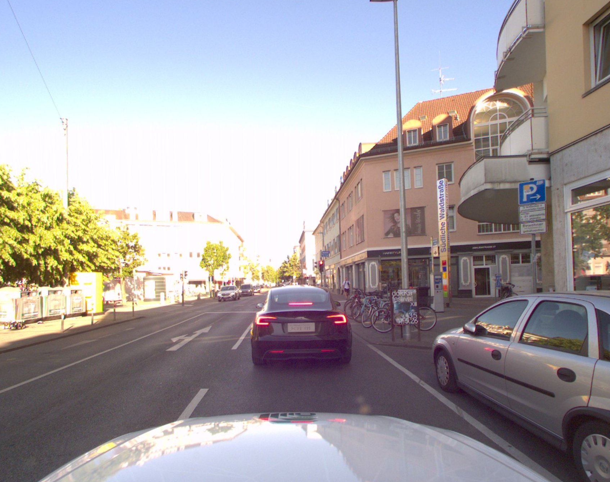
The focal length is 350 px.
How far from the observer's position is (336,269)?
44.1 m

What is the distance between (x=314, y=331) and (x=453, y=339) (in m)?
2.11

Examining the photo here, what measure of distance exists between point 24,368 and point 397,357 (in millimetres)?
7555

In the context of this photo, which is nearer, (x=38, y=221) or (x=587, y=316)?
(x=587, y=316)

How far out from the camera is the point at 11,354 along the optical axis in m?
8.44

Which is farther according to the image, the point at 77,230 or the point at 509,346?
the point at 77,230

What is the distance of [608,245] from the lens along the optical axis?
344 inches

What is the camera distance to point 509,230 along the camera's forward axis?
82.8 feet

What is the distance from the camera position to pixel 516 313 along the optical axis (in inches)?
138

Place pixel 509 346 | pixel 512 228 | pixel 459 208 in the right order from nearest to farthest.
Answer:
1. pixel 509 346
2. pixel 459 208
3. pixel 512 228

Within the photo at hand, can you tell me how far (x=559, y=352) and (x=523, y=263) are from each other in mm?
25440

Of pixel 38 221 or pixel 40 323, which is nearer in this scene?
pixel 40 323

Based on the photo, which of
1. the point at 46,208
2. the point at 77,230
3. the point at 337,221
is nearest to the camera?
the point at 46,208

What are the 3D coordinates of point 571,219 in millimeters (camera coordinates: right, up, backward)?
(6123, 447, -8591)

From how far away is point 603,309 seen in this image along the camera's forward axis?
8.64 feet

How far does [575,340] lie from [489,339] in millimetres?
1011

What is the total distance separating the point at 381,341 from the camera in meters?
8.51

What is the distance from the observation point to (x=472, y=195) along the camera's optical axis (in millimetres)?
10069

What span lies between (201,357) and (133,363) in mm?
1332

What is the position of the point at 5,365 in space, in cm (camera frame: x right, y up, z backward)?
(-645, -263, -681)

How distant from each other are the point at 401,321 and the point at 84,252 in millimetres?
18215

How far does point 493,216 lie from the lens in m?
13.6

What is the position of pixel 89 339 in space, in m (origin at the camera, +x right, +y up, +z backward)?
(-7.05, -3.16, -10.61)
